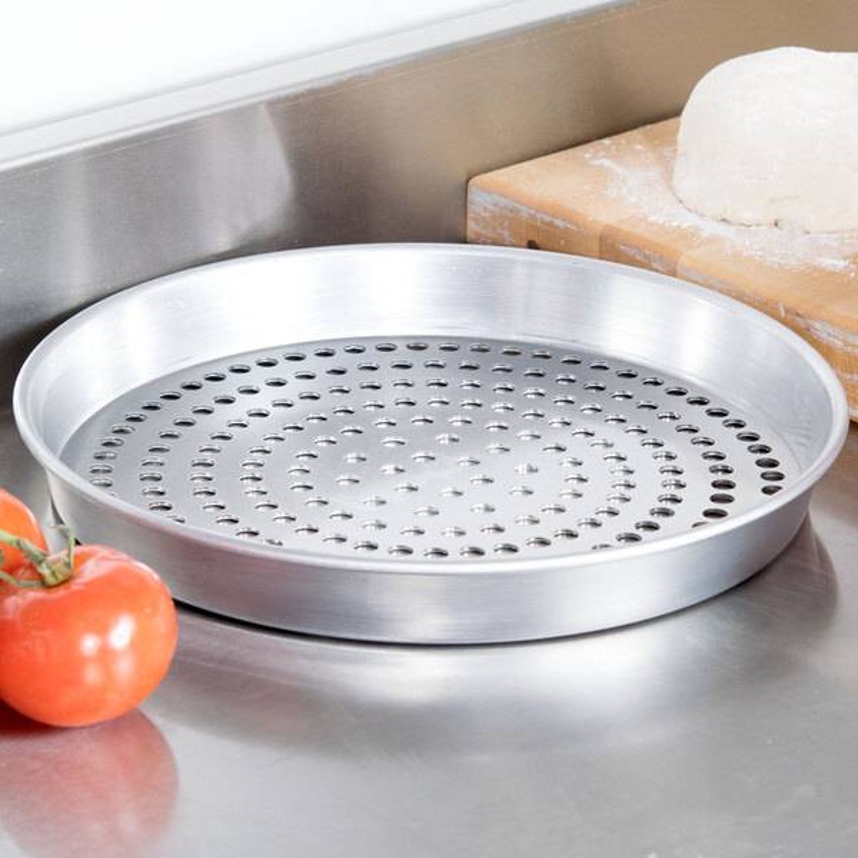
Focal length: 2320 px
Input: What distance is the perforated pizza pan at pixel (432, 439) from the camera at?
Output: 1.051 metres or so.
Input: What distance is the dough ball at pixel (774, 140) from the camera at?
Output: 1.186 metres or so.
Input: What distance is point (299, 182) from the camera at?
Output: 1.176 metres or so.
Input: What distance is point (579, 436) from the camera at?
Output: 1.053 metres or so.
Input: What distance is point (764, 113) from the camera at?
Output: 1.185 metres or so.
Input: What distance is point (419, 672) from the camera at?
Output: 0.898 metres or so.
Input: what is distance between point (579, 436) and the dough ball at pixel (774, 140)
Output: That's roughly 0.228 metres.
